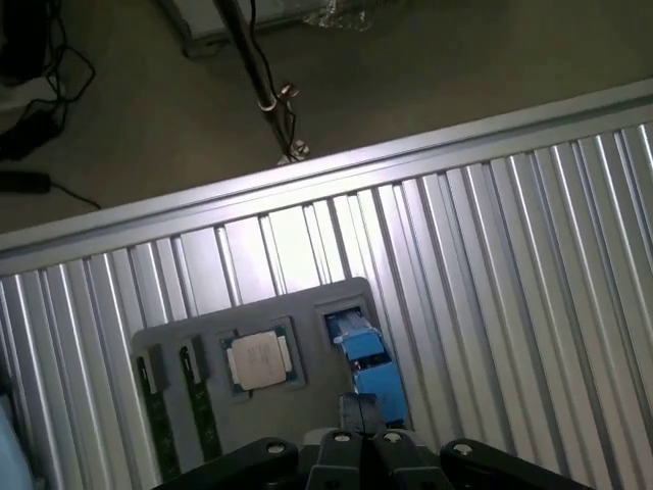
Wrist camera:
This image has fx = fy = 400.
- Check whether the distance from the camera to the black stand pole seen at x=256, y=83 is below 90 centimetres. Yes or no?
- Yes.
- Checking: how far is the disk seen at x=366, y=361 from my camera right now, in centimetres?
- Approx. 18.5 centimetres.
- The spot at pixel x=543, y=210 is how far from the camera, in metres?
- Approx. 0.350 metres.
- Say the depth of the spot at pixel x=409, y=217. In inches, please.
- Approx. 13.7 inches.
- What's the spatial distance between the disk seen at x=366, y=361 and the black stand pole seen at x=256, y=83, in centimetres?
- Approx. 37.0 centimetres.
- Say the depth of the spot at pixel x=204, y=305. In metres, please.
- Approx. 0.344 metres.
